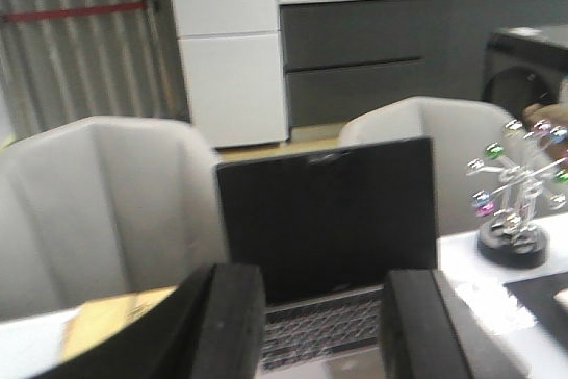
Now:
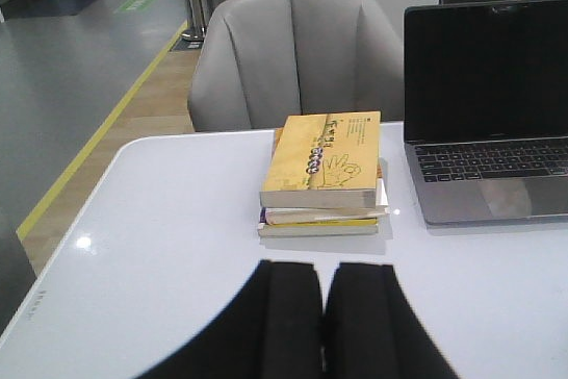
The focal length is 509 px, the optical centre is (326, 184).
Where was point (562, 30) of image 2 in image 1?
[388, 173]
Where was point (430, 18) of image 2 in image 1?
[245, 173]
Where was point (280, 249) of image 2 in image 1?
out of view
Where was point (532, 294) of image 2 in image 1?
out of view
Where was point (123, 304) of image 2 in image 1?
out of view
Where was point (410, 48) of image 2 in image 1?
[227, 208]
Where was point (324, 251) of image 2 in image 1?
out of view
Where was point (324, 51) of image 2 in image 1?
[143, 193]
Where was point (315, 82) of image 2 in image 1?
[137, 228]
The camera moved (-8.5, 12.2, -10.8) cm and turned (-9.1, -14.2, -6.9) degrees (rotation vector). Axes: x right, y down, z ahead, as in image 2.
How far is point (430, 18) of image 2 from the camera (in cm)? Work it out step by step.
Same point in image 1: (245, 173)
Lens distortion: small
Without the rotation = (245, 173) rotated by (9.1, 14.2, 6.9) degrees = (378, 89)
Parallax in y = 89 - 18 = 71 px
Pixels from centre = 89 - 184 = -95 px
Depth = (focal length * move down - pixels from centre * move ahead) / parallax = (509 * 12.2 - (-95) * (-10.8)) / 71 = (6209.8 - 1026) / 71 = 5183.8 / 71 = 73.0 cm
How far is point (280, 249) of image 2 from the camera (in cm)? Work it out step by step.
Same point in image 1: out of view, so can't triangulate
Estimated depth ≈ 63.4 cm
